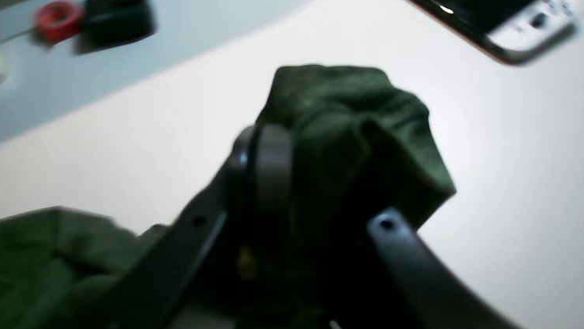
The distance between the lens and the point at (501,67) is 436 millimeters.
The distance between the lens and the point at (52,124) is 401 millimeters.
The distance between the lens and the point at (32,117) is 407 millimeters.
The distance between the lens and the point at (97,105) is 414 millimeters.
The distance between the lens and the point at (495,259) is 315 millimeters.
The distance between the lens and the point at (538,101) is 408 millimeters.
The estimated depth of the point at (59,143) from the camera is 387 millimeters.
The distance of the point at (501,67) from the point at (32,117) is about 461 millimeters.
